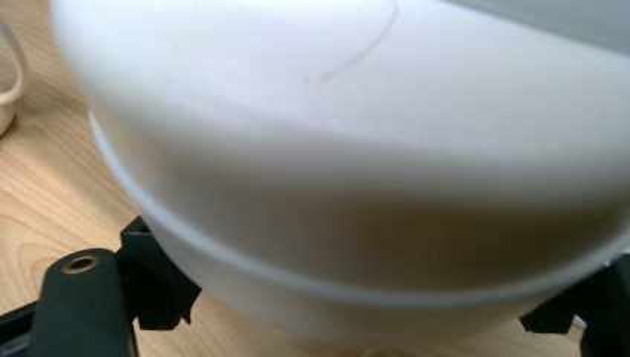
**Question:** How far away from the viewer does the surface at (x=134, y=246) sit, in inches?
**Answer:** 2.8 in

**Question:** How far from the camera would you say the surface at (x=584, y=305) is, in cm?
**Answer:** 7.1 cm

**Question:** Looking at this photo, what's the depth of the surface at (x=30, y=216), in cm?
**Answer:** 17.1 cm

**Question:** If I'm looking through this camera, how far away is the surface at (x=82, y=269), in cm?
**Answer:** 6.3 cm

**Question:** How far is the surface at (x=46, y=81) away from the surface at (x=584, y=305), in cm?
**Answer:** 33.8 cm

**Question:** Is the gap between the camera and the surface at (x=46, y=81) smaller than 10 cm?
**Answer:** no

